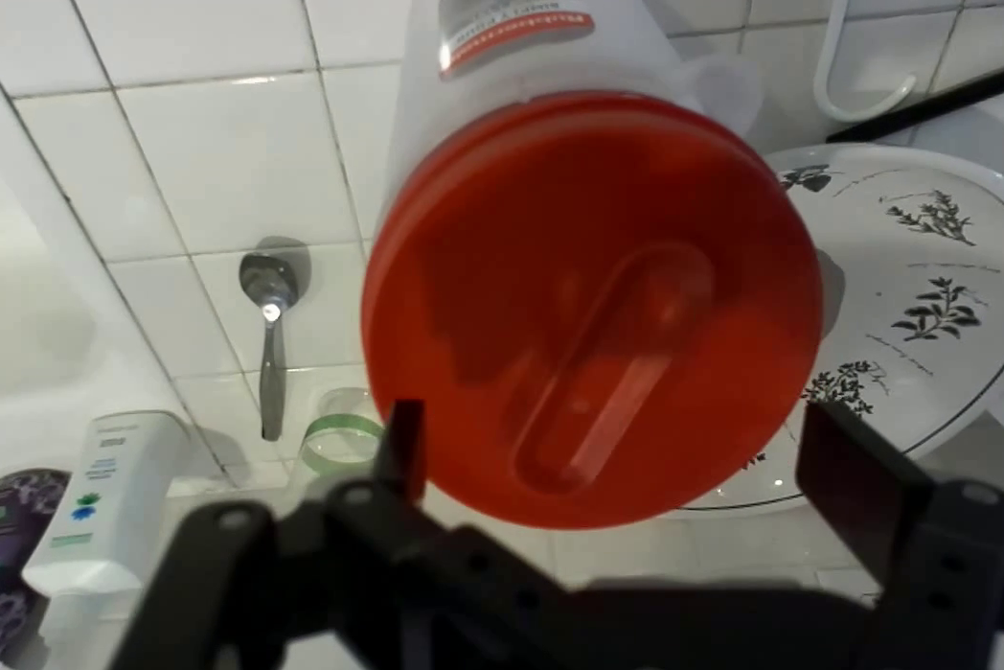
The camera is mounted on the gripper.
Image-space vertical direction needed to move the container at x=539, y=78 onto the lid: up or down?
Options: down | up
down
Is the lid too wide for the jaws at an opening of 20 cm?
Options: No | Yes
No
